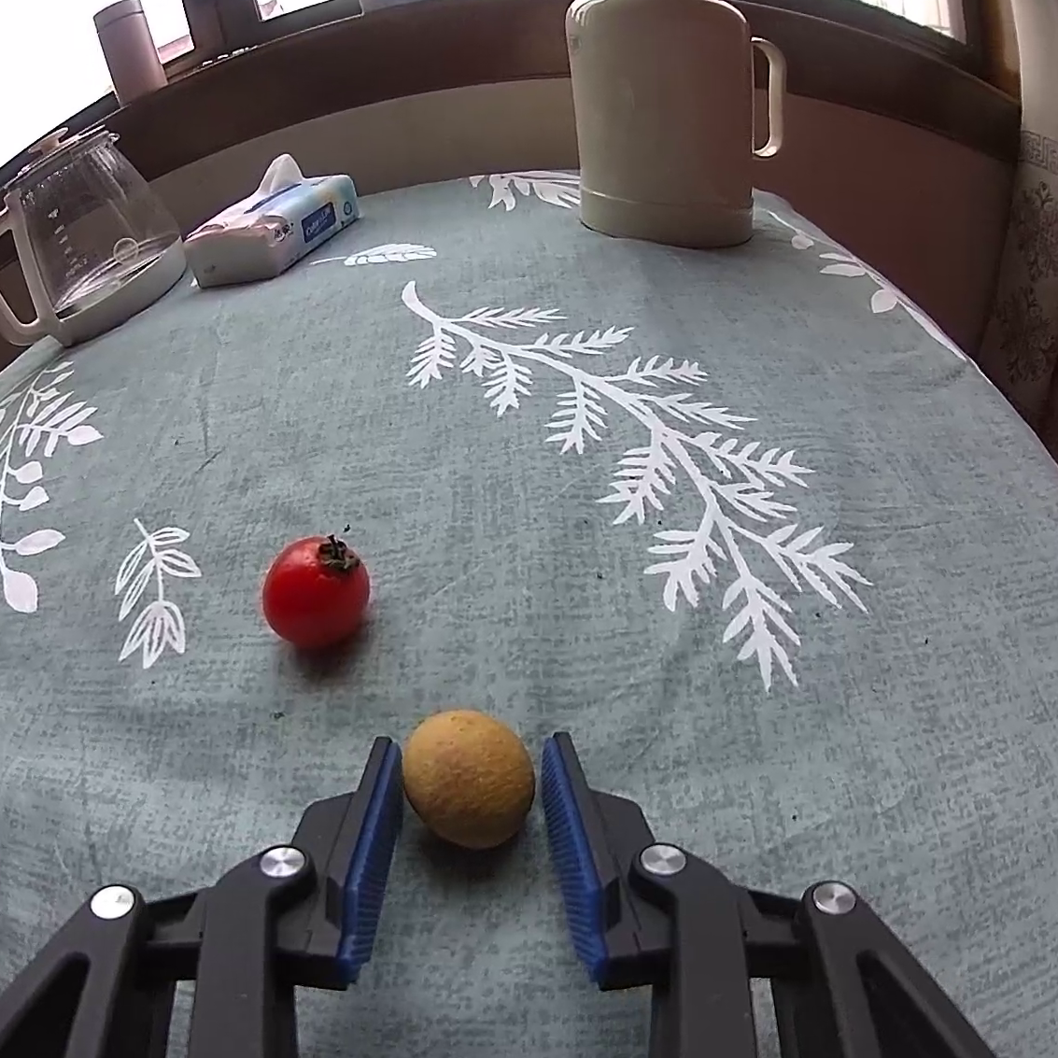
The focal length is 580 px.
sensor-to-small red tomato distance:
13.8cm
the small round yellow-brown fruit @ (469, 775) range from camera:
10.3cm
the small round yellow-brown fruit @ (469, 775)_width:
2.5cm
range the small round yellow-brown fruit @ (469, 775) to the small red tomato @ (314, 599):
6.2cm
